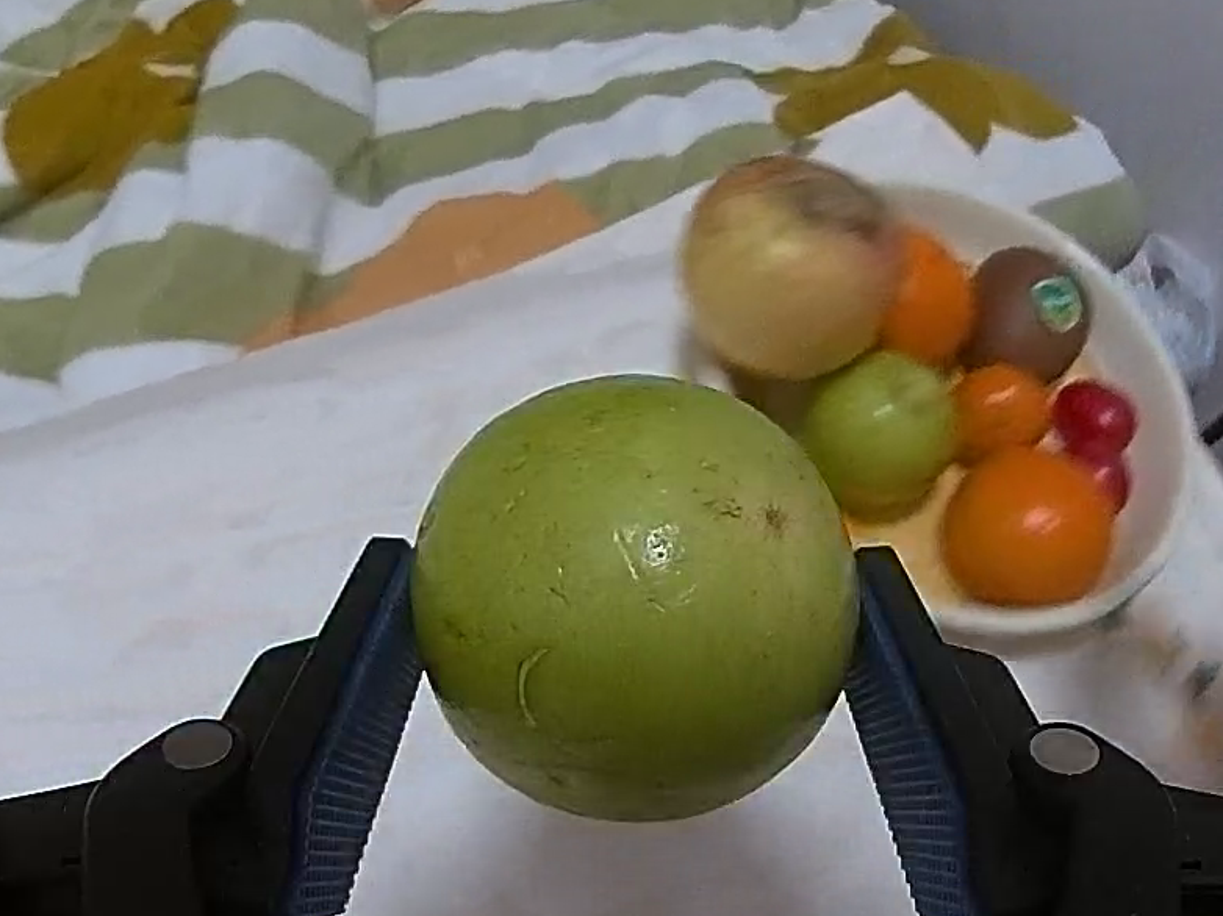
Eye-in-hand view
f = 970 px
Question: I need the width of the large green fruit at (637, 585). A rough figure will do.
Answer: The large green fruit at (637, 585) is roughly 5 cm across.

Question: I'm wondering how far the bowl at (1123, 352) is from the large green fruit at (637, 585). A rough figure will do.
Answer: The distance of the large green fruit at (637, 585) from the bowl at (1123, 352) is about 35 cm.

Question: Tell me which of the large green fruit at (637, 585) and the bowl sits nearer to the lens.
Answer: Between the bowl and the large green fruit at (637, 585), the nearer to the camera turns out to be the large green fruit.

